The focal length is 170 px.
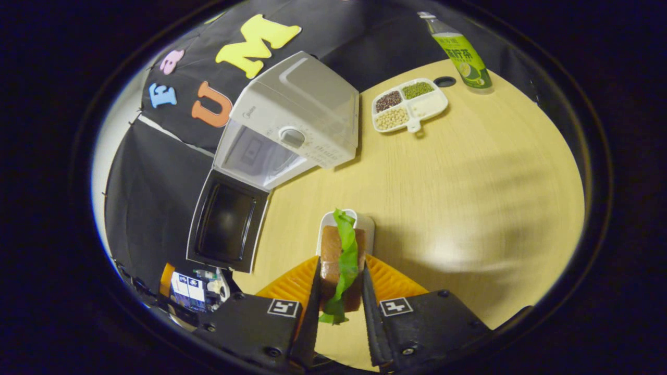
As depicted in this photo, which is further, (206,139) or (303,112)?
(206,139)

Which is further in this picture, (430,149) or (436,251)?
(430,149)

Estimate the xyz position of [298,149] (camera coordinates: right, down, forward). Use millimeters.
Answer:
(-64, -81, 273)

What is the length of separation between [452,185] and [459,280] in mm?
124

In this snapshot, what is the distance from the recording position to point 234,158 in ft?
1.528

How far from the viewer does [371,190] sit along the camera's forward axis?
25.2 cm

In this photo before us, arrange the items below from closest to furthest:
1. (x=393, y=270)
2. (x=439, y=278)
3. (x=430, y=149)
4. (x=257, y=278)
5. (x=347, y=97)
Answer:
(x=393, y=270), (x=439, y=278), (x=430, y=149), (x=347, y=97), (x=257, y=278)

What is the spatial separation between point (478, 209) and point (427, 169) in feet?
0.303

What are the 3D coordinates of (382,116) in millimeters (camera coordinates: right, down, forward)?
(88, -163, 283)

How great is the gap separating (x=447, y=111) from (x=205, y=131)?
49.09 inches

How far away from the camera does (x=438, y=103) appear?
0.200 meters

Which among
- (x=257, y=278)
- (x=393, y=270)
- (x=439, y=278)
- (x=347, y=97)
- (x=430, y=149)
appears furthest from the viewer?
(x=257, y=278)

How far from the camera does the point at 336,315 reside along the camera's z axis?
9.1cm

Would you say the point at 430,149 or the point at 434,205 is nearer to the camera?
the point at 434,205

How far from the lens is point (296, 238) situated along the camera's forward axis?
0.346 m

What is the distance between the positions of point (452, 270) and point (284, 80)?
1.199 ft

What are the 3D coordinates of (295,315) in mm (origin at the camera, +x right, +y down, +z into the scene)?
(-19, 64, 54)

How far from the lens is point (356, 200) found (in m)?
0.266

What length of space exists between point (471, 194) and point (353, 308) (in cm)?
17.6

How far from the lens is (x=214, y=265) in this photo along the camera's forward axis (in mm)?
379

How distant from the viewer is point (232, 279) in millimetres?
946

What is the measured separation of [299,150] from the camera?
0.275 meters

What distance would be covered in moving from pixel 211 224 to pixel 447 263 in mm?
582
